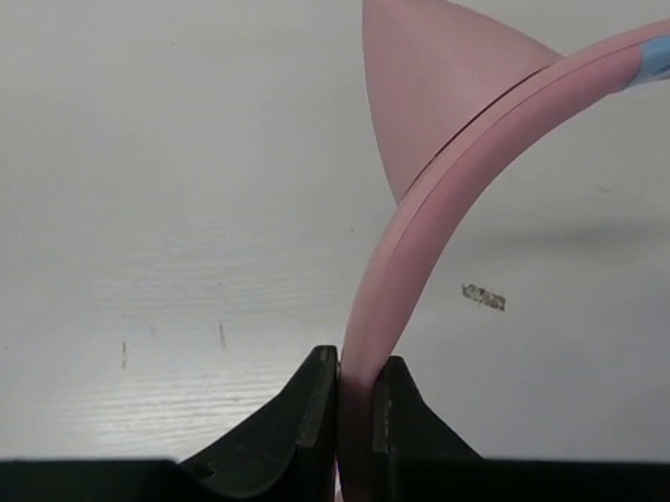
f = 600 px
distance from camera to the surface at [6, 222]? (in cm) about 41.7 cm
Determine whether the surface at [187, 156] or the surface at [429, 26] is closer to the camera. the surface at [429, 26]
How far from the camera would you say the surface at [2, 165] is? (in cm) about 42.6 cm
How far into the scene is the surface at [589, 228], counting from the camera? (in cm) about 39.7 cm
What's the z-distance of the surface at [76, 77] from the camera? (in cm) about 43.9 cm
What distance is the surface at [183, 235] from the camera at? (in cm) about 40.9 cm
